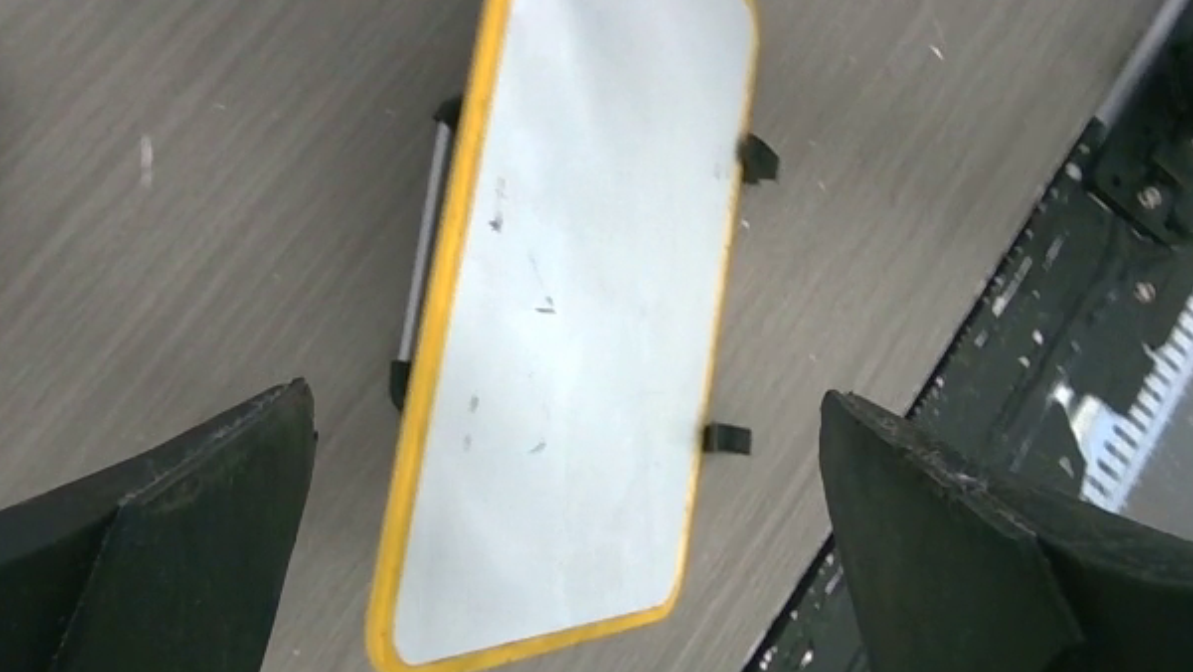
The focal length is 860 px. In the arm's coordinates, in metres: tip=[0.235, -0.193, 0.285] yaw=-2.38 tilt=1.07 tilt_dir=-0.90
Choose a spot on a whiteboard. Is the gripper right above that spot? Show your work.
Whiteboard: at (539, 505)
Where the gripper would land: (506, 429)
Offset right in the image ≈ 0.014 m
Offset up in the image ≈ -0.024 m
Image right, in the arm's axes = (cos(yaw), sin(yaw)) = (cos(-2.38), sin(-2.38)) = (-0.724, -0.690)
Image up, in the arm's axes = (-sin(yaw), cos(yaw)) = (0.690, -0.724)
Move = offset right * image right + offset up * image up = 0.014 * (-0.724, -0.690) + (-0.024) * (0.690, -0.724) = (-0.027, 0.008) m
New position = tip + move = (0.235, -0.193) + (-0.027, 0.008) = (0.208, -0.185) m
Distance to move = sqrt((-0.027)^2 + 0.008^2) = 0.028 m
Lined up (within 0.02 m)? 0.028 >= 0.02, so no
